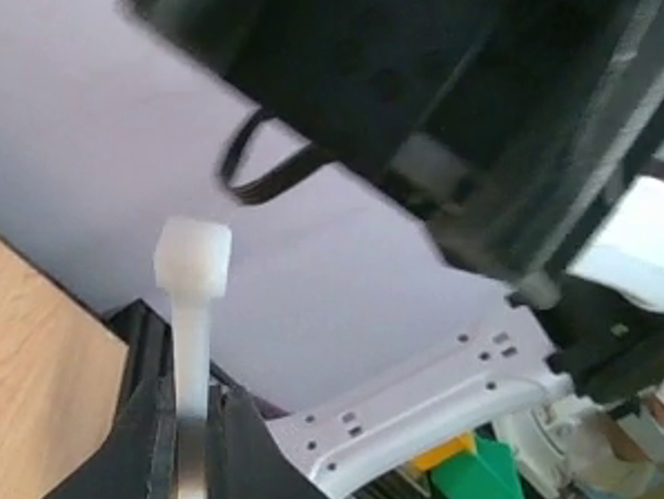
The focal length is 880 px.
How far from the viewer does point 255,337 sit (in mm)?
922

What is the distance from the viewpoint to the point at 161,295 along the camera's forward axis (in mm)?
880

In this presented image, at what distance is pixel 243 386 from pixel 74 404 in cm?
28.7

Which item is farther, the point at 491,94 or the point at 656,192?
the point at 656,192

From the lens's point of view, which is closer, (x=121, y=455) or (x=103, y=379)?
(x=121, y=455)

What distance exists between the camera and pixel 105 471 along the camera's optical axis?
9.7 cm

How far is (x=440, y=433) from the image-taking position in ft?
1.811

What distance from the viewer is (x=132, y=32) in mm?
739

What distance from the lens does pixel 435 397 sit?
54.7 cm

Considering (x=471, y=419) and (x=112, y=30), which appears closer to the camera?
(x=471, y=419)

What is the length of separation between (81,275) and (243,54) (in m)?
0.710

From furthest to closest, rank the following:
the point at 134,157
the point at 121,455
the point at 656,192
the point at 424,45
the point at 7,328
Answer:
the point at 134,157 > the point at 7,328 > the point at 656,192 > the point at 424,45 > the point at 121,455

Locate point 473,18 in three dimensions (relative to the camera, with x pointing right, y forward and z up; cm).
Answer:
(2.7, 18.4, 4.6)

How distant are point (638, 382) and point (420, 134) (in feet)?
1.243

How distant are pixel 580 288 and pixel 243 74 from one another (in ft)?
1.276

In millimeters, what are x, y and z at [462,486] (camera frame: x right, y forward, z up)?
(177, 1235, -331)

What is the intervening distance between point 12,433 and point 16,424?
0.035 ft

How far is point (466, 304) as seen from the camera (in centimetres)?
91.8

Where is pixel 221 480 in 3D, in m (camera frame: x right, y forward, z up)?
(-0.012, 0.095, -0.026)

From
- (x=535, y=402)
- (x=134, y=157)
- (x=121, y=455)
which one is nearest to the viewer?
(x=121, y=455)

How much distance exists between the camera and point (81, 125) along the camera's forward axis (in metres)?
0.773

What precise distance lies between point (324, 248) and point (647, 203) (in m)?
0.468

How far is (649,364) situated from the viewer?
0.510m
